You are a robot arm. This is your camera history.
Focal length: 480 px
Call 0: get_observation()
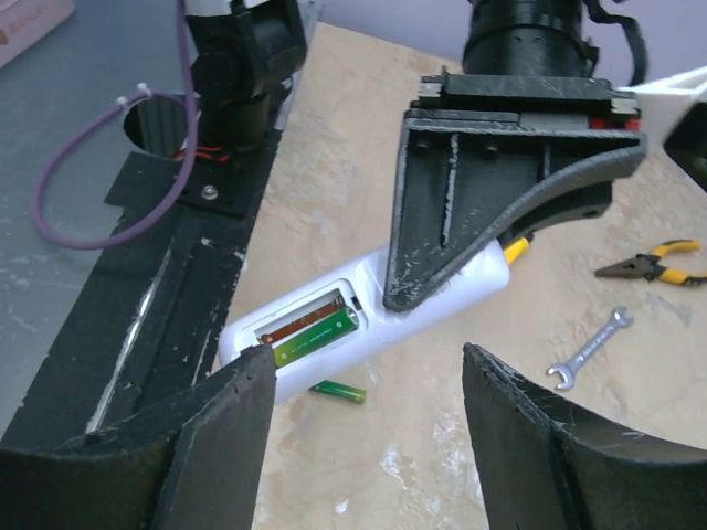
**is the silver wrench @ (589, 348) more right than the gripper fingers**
Yes.

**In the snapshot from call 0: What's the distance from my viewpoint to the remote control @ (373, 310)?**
21.5 centimeters.

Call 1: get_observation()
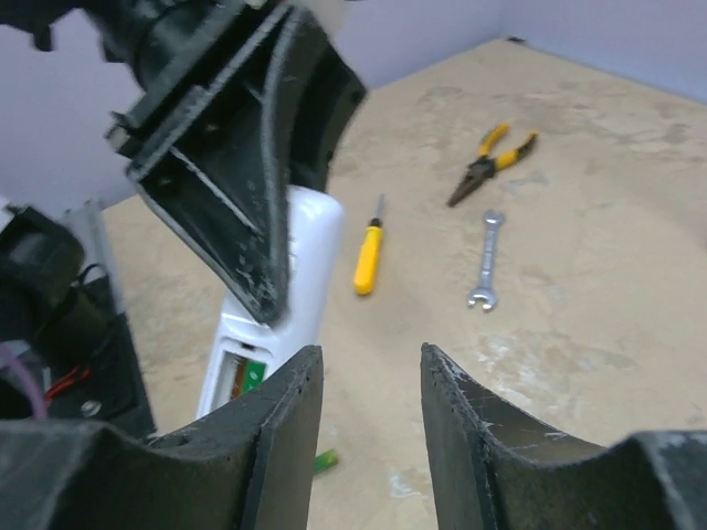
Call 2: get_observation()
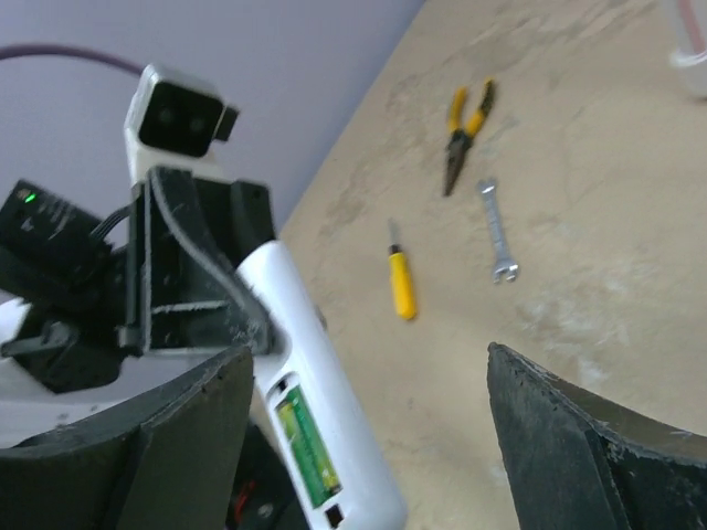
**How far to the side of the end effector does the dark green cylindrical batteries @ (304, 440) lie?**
Left 2.7 centimeters.

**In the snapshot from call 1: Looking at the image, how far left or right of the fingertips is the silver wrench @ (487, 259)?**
Right 10.9 centimeters.

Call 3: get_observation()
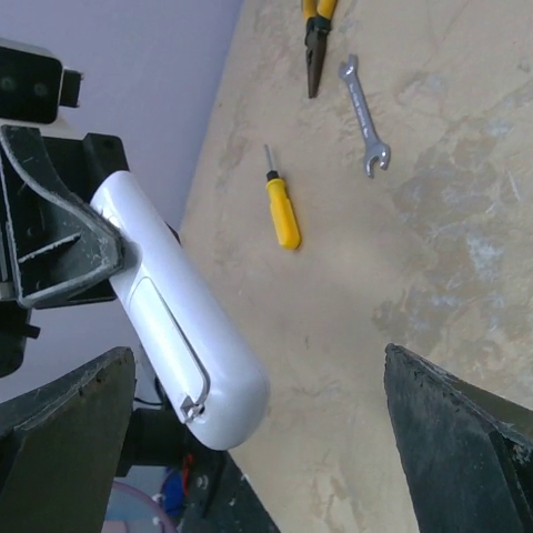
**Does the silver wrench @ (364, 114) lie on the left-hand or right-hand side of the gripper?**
Right.

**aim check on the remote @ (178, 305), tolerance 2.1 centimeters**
No.

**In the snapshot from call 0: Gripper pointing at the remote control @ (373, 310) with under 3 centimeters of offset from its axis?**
No.

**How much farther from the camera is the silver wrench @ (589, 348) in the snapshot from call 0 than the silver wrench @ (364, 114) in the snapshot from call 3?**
6.8 centimeters.

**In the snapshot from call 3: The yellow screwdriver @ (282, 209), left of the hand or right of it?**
Right.

